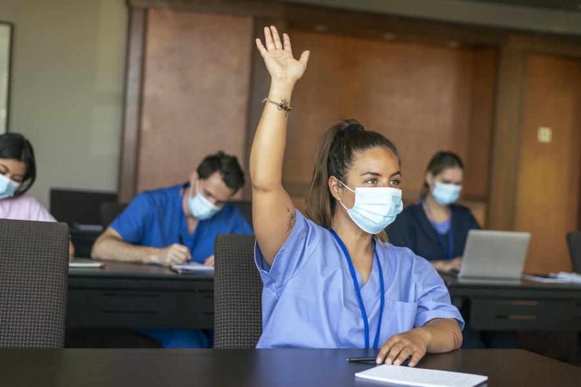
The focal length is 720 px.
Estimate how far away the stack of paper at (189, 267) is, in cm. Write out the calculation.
Opposite edges: (170, 267), (214, 267)
Actual span across the line of sight ≈ 17.4 cm
Apparent span = 214 - 170 = 44 px
Depth = focal length · actual span / apparent span = 720 · 17.4 / 44 = 284.7 cm
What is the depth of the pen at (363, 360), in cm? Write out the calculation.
Opposite edges: (347, 360), (376, 359)
Actual span across the line of sight ≈ 5.6 cm
Apparent span = √((376 - 347)² + (360 - 359)²) = 29 px
Depth = focal length · actual span / apparent span = 720 · 5.6 / 29 = 139.0 cm
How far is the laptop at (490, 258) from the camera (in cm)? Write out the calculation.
Opposite edges: (463, 255), (526, 255)
Actual span across the line of sight ≈ 28.5 cm
Apparent span = 526 - 463 = 63 px
Depth = focal length · actual span / apparent span = 720 · 28.5 / 63 = 325.7 cm
